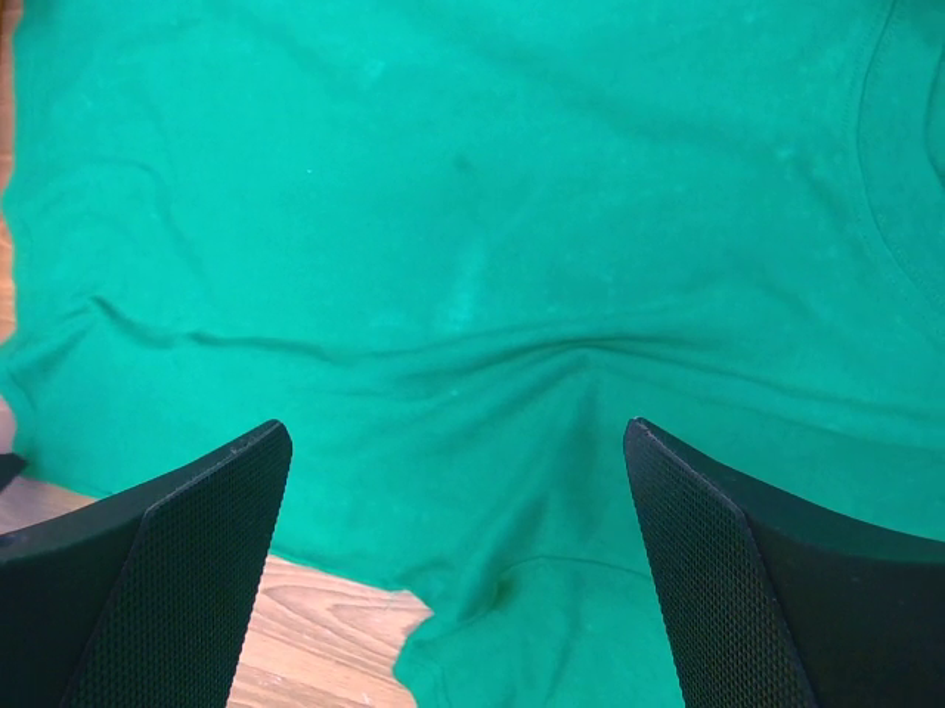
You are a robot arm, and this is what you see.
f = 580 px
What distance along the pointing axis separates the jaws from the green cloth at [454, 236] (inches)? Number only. 5.2
